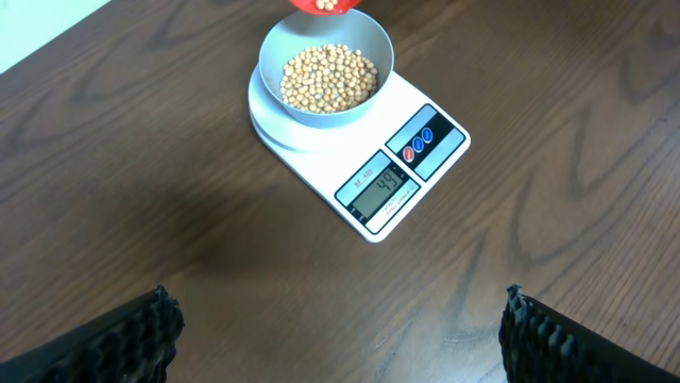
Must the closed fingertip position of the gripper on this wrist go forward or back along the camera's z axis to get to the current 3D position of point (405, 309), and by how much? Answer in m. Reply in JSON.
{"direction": "forward", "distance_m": 0.219}

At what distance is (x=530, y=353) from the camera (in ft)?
0.280

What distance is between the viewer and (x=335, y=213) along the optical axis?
346 mm

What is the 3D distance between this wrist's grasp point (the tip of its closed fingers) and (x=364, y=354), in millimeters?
235

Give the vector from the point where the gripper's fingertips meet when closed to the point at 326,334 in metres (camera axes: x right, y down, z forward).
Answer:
(-0.013, 0.094, 0.213)

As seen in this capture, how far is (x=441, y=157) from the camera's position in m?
0.345

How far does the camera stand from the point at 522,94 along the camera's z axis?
15.26 inches

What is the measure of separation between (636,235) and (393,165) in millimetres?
246

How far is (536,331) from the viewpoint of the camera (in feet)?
0.274

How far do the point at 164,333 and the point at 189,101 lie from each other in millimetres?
355

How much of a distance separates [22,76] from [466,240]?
544 millimetres

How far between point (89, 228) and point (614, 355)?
417 mm

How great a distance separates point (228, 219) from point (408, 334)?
0.203 m

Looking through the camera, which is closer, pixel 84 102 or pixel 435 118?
pixel 435 118

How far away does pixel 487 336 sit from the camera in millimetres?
305

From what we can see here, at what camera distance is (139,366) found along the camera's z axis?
8.2cm

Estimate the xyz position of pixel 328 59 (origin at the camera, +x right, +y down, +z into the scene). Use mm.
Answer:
(-13, -133, 346)

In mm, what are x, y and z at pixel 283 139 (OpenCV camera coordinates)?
(-57, -50, 333)

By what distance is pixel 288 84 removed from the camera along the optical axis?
33.7 cm

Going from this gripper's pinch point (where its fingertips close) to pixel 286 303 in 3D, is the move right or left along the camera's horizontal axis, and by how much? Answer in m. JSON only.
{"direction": "left", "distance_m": 0.050}

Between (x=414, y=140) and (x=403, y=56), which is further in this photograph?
(x=403, y=56)

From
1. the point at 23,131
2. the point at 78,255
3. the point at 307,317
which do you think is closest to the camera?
the point at 307,317

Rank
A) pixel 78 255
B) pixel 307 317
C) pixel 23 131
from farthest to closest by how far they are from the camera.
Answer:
pixel 23 131 > pixel 78 255 > pixel 307 317

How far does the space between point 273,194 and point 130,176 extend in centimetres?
15.7

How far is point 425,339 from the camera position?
305 mm

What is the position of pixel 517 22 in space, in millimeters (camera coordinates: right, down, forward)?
(217, -209, 422)
